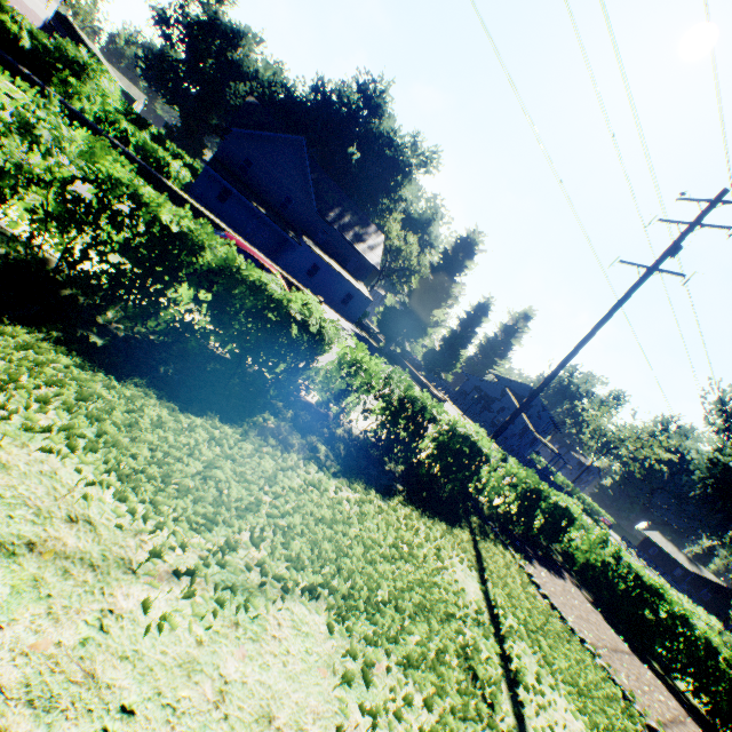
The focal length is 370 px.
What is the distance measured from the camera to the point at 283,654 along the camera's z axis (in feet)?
9.25

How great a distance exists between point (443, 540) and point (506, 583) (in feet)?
5.41

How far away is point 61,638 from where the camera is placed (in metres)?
1.99

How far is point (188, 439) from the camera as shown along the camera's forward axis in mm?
4043

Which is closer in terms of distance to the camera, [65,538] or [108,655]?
[108,655]

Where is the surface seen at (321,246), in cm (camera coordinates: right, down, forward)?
(-500, -1356, 4153)

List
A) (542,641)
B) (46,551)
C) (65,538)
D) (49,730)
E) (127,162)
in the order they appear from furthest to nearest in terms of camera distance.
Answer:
(542,641) → (127,162) → (65,538) → (46,551) → (49,730)

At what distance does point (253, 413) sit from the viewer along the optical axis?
18.7ft

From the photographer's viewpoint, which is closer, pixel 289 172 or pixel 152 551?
pixel 152 551

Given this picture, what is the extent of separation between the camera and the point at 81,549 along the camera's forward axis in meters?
2.43

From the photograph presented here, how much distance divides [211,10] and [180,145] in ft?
73.4

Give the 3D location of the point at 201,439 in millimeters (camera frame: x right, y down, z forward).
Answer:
(-1883, 846, 4199)

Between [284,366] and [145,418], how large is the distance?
3.68 meters

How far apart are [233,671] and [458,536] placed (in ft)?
20.0

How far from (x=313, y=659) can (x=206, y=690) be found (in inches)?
38.5

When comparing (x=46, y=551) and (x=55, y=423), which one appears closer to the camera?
(x=46, y=551)

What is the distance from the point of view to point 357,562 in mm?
4441

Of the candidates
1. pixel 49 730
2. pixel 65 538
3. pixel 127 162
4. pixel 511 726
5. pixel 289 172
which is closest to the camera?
pixel 49 730

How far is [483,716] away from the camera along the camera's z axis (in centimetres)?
373

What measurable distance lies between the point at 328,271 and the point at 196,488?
120 feet

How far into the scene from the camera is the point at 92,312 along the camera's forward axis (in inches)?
194

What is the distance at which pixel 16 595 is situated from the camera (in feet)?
6.59

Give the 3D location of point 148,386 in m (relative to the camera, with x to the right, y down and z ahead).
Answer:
(-2.60, 0.24, 4.38)
